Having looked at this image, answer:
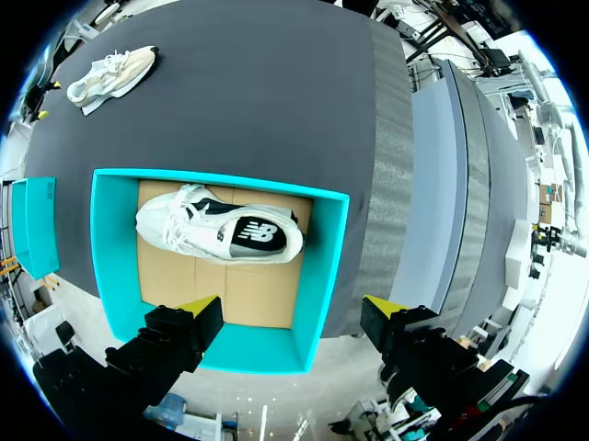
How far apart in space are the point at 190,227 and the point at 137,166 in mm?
225

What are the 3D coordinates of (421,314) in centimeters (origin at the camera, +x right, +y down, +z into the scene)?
(6.3, 4.4, 7.3)

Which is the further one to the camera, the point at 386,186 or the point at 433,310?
the point at 433,310

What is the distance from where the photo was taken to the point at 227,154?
1.068ft

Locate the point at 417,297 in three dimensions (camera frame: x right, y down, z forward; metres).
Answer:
(0.517, 0.300, 0.652)

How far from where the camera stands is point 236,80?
0.30 metres

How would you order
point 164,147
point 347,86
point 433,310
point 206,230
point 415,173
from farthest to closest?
point 415,173, point 433,310, point 347,86, point 164,147, point 206,230

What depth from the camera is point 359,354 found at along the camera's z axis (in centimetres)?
141.7

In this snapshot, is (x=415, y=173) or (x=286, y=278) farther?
(x=415, y=173)

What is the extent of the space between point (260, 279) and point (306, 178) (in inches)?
8.34

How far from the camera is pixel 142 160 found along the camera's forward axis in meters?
0.29

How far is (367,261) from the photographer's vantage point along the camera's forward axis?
409 millimetres

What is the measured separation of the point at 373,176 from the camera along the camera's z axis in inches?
14.95

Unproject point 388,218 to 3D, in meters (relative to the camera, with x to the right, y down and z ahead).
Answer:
(0.216, -0.016, 0.403)

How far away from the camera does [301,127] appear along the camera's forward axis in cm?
34.0

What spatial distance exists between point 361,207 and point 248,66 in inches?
15.31

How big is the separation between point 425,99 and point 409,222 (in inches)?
23.59

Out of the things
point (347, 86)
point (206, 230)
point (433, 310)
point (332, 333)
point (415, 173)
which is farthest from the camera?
point (415, 173)

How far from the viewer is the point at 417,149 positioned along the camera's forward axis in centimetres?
70.7

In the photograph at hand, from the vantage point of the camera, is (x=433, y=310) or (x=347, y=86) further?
(x=433, y=310)

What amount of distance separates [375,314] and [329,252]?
16.1 centimetres

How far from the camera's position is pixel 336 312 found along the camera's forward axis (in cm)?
41.3

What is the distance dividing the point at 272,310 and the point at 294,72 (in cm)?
51.1
